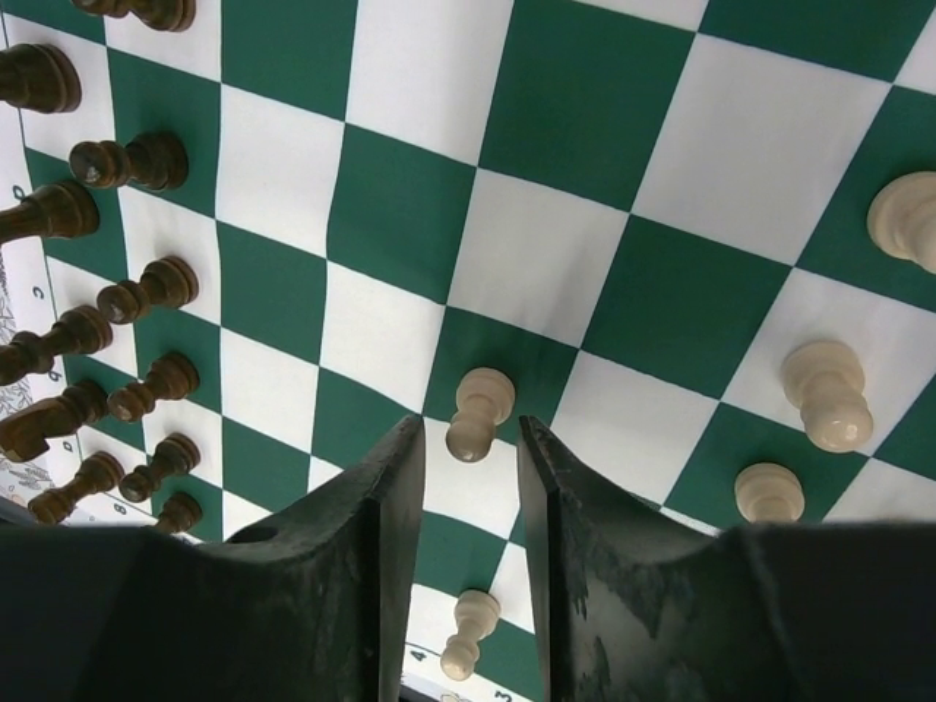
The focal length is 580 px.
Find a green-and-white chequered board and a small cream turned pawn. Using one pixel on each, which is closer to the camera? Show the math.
Green-and-white chequered board: at (603, 201), depth ≈ 13.1 cm
Small cream turned pawn: at (476, 610), depth ≈ 19.7 cm
Comparison: 13.1 < 19.7
Closer: green-and-white chequered board
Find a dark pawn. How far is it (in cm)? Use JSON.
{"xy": [154, 161], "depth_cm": 15.4}
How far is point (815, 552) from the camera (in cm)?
3.3
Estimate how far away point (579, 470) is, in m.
0.10
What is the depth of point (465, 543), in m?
0.19
